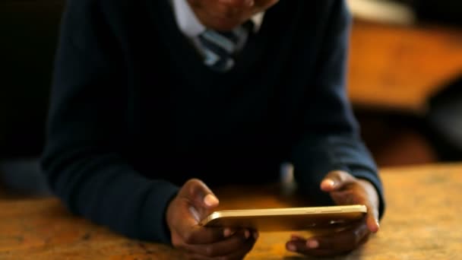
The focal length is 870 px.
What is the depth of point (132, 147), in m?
1.10
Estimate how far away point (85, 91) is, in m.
1.01
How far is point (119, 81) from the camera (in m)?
1.04
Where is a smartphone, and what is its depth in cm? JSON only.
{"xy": [287, 218], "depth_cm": 84.7}
